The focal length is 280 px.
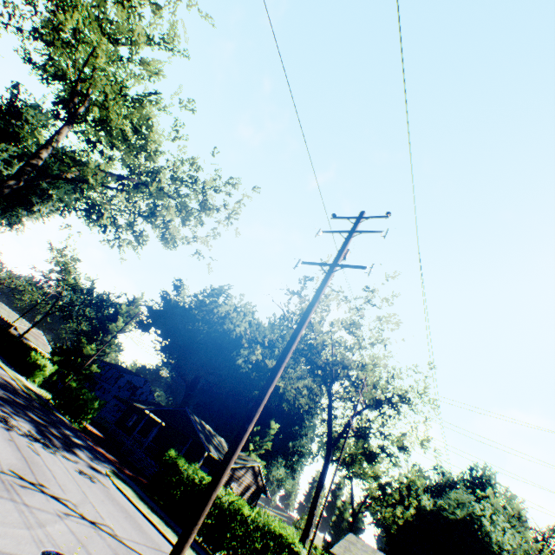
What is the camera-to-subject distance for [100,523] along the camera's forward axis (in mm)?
10539

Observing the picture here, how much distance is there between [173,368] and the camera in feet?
175

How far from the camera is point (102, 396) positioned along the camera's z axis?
55562 millimetres

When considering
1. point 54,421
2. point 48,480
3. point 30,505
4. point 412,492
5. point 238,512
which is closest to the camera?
point 30,505

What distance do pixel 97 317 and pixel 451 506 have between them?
215ft

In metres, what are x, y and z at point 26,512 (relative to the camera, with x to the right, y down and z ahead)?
(-7.26, 6.81, 8.02)

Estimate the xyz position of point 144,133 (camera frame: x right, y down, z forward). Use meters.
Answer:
(-8.37, -9.03, 17.45)

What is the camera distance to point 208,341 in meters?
58.4

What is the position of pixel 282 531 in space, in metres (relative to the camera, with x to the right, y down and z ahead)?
(0.26, 14.08, 15.40)

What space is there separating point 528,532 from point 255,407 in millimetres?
77394

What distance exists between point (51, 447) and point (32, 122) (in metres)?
44.9

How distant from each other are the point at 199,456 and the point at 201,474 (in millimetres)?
15488

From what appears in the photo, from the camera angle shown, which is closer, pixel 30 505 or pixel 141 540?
pixel 30 505

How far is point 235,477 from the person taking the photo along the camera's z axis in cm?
3147

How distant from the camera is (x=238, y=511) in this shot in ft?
55.7

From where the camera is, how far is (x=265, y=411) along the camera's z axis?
54.5m

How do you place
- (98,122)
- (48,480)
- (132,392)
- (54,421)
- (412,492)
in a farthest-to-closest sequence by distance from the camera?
1. (132,392)
2. (412,492)
3. (54,421)
4. (98,122)
5. (48,480)

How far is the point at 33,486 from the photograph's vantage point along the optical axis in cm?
982

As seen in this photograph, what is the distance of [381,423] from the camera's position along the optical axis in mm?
32500

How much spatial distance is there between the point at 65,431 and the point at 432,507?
58033 millimetres

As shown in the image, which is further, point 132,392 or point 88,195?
point 132,392

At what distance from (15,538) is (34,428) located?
1317 centimetres
